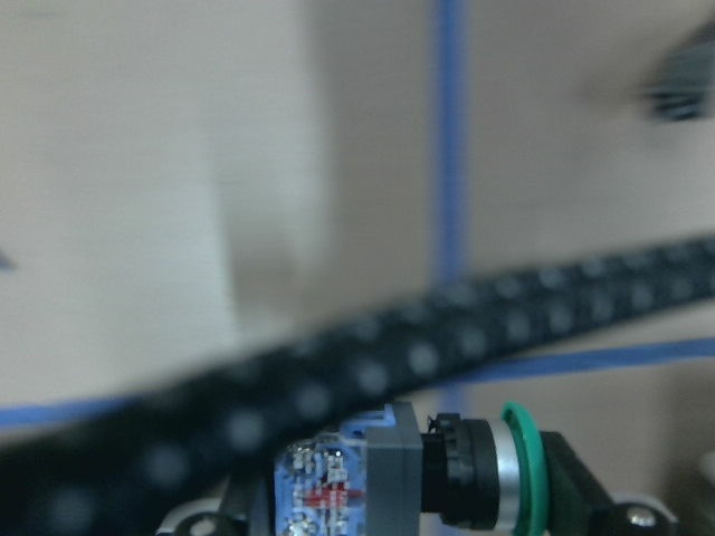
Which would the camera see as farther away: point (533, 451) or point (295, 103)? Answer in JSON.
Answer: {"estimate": "point (295, 103)"}
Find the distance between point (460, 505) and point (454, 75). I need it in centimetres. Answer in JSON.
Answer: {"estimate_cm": 17.1}
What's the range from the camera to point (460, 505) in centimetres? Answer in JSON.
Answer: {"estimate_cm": 13.2}
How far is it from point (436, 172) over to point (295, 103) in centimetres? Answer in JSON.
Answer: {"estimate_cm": 6.8}
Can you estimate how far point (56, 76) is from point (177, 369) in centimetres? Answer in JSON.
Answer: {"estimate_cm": 13.6}
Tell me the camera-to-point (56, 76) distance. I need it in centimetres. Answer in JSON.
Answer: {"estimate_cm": 21.2}
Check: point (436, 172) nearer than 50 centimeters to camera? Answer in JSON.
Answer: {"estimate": true}
